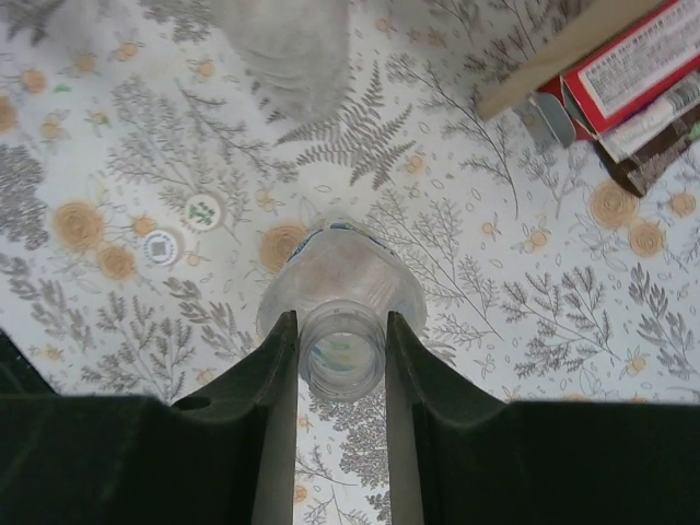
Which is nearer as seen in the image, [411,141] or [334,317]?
[334,317]

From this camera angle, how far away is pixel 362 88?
33.2 cm

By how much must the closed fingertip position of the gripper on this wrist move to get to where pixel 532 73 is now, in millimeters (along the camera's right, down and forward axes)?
(101, -126, 85)

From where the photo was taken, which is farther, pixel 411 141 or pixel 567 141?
pixel 411 141

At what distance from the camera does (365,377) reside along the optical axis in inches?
5.98

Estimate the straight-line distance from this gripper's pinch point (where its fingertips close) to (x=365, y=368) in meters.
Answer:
0.017

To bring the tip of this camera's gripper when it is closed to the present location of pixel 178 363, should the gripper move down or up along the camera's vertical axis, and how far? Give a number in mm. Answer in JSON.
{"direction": "down", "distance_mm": 62}

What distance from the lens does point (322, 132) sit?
336mm

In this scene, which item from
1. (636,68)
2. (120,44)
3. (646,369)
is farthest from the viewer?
(646,369)

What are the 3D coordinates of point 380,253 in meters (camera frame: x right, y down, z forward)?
(0.012, -0.006, 0.176)

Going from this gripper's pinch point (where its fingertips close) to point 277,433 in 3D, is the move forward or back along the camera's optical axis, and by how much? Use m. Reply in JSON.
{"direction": "back", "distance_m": 0.068}

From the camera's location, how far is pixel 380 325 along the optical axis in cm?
15.3

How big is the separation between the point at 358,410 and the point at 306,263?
0.223 metres

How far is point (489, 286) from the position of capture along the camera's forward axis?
0.351m

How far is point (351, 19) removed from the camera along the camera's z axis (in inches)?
12.81

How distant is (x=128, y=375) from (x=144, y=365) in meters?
0.017

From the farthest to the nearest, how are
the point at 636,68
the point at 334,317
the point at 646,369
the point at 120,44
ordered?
the point at 646,369
the point at 120,44
the point at 636,68
the point at 334,317

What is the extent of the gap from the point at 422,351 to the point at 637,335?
0.337 metres

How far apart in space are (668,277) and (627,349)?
0.223ft

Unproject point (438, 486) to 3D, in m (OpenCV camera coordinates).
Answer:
(0.013, 0.031, 0.061)

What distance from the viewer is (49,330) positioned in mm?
358

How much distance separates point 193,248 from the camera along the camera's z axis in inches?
13.70

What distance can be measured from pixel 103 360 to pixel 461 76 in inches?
14.69

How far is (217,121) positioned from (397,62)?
148 millimetres

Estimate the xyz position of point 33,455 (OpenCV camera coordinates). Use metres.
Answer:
(-0.023, 0.014, 0.031)

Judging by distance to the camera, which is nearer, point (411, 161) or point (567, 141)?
point (567, 141)

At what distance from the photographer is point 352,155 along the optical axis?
33.8cm
